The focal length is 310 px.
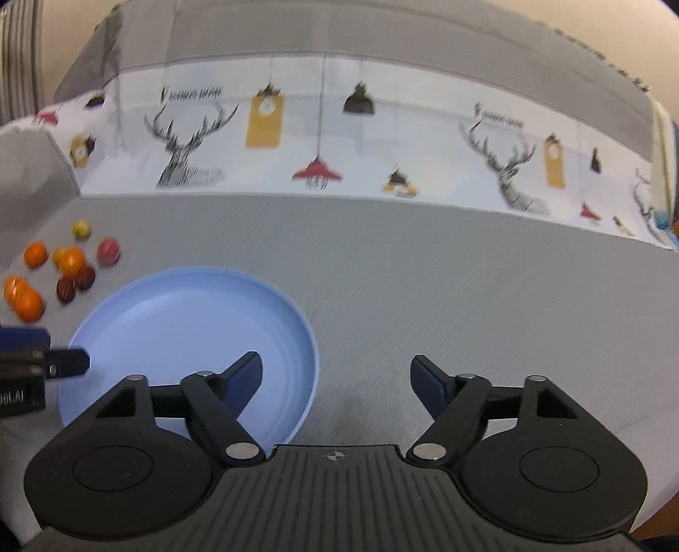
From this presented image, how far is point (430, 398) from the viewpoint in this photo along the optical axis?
0.106 m

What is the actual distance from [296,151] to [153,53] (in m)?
0.384

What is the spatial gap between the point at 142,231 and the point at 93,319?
0.185 m

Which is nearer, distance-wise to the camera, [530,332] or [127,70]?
[530,332]

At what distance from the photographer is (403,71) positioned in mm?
493

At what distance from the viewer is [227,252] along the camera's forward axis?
1.085ft

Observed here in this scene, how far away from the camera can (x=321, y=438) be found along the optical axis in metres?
0.178

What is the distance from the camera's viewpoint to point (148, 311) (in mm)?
242

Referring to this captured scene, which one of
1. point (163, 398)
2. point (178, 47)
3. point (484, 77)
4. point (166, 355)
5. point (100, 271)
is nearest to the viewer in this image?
point (163, 398)

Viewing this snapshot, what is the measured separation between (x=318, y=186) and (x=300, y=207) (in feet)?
0.244

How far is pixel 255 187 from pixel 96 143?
1.145ft

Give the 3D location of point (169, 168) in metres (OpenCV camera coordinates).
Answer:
(-0.293, -0.204, 0.483)

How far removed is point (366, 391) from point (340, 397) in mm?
19

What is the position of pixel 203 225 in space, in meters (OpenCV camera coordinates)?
(-0.165, -0.074, 0.372)

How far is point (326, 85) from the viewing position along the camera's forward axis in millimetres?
494

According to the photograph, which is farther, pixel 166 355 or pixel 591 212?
pixel 591 212

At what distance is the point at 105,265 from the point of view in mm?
295

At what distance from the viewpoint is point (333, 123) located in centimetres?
51.0

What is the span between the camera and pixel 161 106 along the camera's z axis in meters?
0.477

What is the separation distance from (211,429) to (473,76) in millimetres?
696

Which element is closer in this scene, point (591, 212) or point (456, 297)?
point (456, 297)

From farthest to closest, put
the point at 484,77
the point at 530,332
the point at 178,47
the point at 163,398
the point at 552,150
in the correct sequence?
the point at 552,150 > the point at 484,77 > the point at 178,47 > the point at 530,332 > the point at 163,398

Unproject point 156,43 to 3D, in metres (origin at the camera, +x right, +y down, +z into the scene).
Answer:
(-0.357, -0.480, 0.423)
